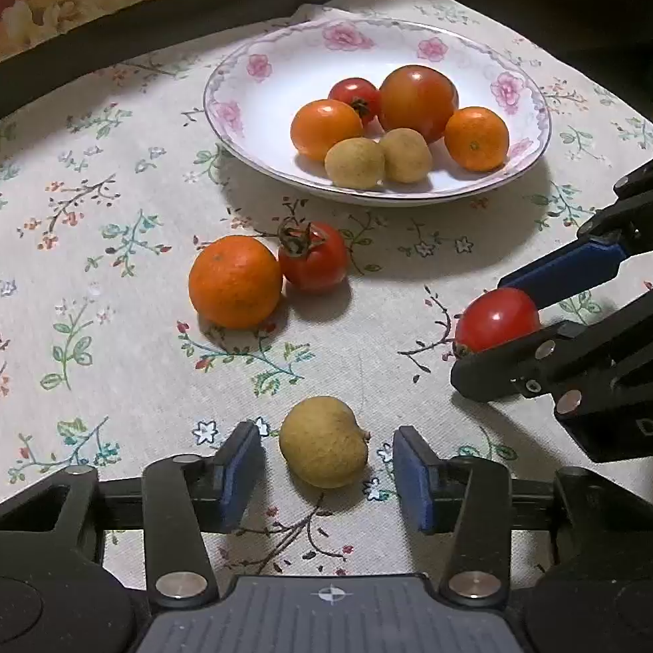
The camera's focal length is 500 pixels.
Suppose the photo is turned upside down. Does the yellow-brown longan end up nearer the top than the stemmed tomato seen at (314, 257)? yes
In a horizontally flipped print of this photo, which half, left or right, should you tell a friend to check for the small red tomato seen at (496, 320)? left
If a zoomed-in crop is centered on the yellow-brown longan and I want it on the small red tomato seen at (496, 320) instead, which way do I slide the crop, right or left? right
